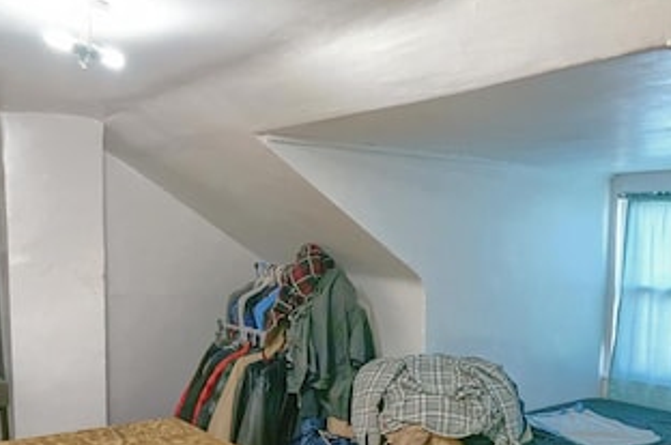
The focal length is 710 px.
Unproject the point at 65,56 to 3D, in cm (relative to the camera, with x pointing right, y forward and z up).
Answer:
(-92, 251, 55)

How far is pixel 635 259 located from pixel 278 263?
7.54 ft

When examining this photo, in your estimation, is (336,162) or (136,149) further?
(136,149)

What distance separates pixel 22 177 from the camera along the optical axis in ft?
11.6

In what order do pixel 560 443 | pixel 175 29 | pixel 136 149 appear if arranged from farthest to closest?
pixel 136 149 → pixel 560 443 → pixel 175 29

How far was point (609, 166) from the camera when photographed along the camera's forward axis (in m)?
4.12

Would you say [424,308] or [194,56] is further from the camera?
[424,308]

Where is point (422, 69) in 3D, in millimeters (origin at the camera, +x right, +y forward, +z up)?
(263, 2183, 449)

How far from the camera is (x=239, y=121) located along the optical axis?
10.1ft

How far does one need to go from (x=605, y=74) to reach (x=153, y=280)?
125 inches

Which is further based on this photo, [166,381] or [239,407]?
[166,381]

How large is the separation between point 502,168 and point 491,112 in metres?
1.52

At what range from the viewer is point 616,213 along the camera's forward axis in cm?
471

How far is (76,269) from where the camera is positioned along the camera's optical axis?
3.67m

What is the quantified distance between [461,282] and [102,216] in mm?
1950

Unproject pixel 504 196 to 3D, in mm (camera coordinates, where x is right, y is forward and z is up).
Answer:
(967, 4069, 137)

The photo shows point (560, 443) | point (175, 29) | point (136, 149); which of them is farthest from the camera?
point (136, 149)

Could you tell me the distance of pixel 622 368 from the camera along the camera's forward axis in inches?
177

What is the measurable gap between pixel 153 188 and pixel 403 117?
7.40 feet

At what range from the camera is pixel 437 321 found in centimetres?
373

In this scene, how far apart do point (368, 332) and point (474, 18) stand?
7.24ft

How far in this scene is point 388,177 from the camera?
3.56 metres

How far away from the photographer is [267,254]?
15.2 ft
